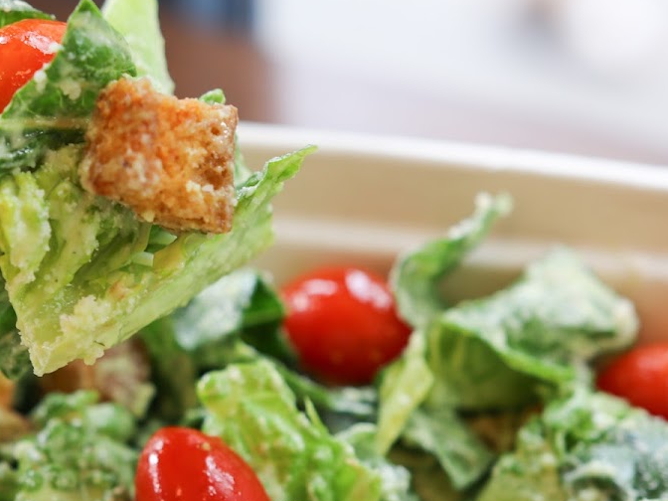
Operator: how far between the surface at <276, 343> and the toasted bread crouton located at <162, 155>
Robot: roughly 96 mm
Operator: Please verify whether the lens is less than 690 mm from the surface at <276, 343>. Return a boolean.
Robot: true
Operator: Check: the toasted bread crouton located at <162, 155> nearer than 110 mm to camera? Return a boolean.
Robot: false
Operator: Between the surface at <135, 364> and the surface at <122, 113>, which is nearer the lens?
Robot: the surface at <122, 113>
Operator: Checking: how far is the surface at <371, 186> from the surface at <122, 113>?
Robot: roughly 106 mm
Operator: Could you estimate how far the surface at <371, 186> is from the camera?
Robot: roughly 341 mm
